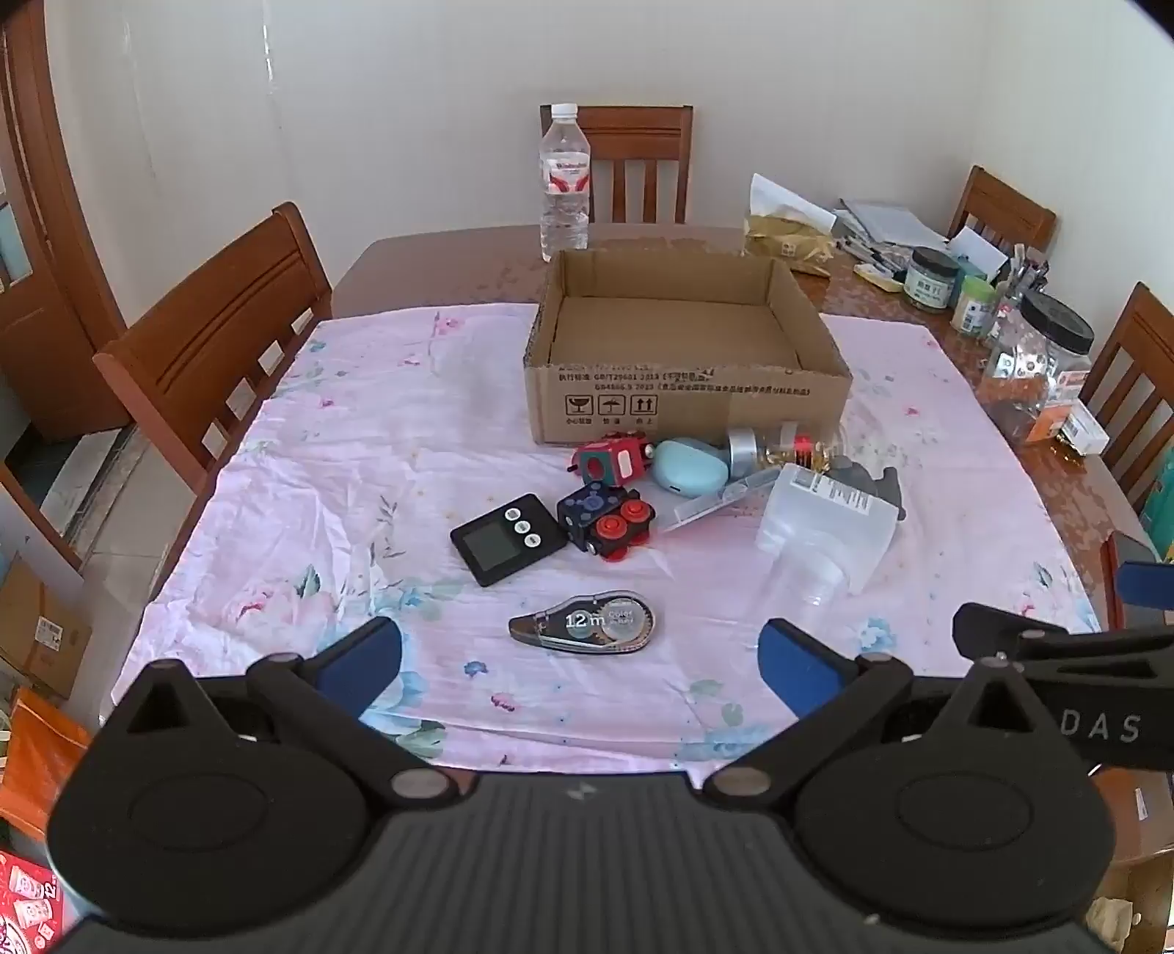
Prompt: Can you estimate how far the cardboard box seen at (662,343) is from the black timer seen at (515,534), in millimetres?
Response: In the real scene, the black timer seen at (515,534) and the cardboard box seen at (662,343) are separated by 267 mm, point to point.

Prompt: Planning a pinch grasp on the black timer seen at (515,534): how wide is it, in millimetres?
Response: The breadth of the black timer seen at (515,534) is about 67 mm.

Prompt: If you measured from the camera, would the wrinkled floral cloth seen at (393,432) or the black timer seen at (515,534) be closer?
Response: In the comparison between the wrinkled floral cloth seen at (393,432) and the black timer seen at (515,534), the closer to the camera is the black timer.

